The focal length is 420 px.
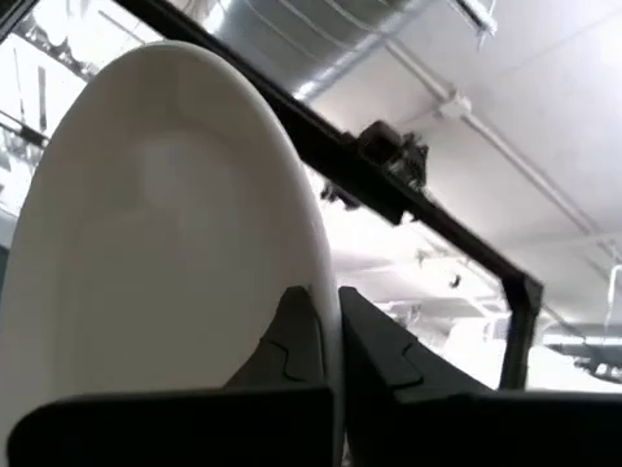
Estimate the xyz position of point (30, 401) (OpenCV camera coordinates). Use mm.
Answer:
(-123, 73, 178)

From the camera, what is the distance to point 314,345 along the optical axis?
0.072 metres

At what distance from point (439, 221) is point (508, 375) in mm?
306

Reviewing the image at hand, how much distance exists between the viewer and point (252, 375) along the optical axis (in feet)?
0.205

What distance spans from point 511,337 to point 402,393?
81.9 cm

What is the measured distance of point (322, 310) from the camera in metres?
0.088

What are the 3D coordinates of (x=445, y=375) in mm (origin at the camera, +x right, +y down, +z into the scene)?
(20, 21, 63)

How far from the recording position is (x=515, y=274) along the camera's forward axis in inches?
30.58

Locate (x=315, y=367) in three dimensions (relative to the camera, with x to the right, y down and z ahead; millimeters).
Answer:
(1, 21, 65)

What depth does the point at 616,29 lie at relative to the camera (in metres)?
1.878

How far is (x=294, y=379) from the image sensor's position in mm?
61

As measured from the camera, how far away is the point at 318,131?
1.961 ft

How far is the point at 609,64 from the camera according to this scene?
199.3cm

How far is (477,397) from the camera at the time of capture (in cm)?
3.9
